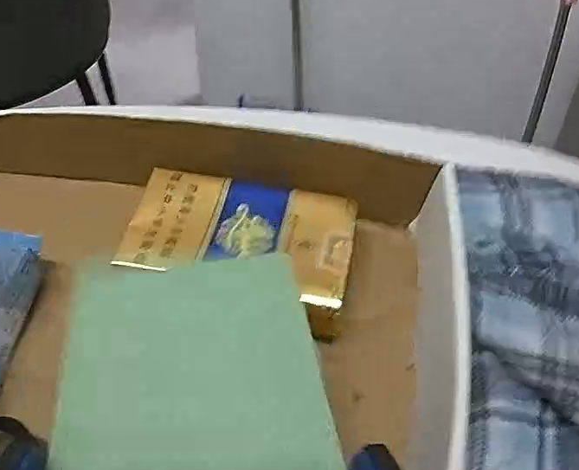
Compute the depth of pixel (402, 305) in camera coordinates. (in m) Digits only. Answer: 0.205
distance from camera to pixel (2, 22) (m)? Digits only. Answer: 0.814
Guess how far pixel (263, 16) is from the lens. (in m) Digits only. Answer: 1.216
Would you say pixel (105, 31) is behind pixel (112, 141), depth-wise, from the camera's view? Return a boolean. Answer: true
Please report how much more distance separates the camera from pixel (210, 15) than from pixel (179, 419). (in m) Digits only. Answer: 1.122
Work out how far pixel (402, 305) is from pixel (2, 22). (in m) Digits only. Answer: 0.924
